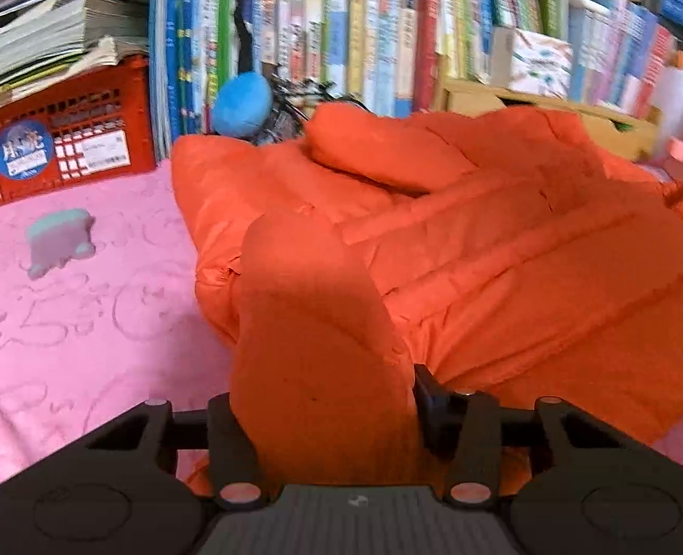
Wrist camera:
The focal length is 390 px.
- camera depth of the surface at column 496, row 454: 67 mm
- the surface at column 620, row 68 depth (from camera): 489 mm
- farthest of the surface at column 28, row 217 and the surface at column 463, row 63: The surface at column 463, row 63
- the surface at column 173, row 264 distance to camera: 250 mm
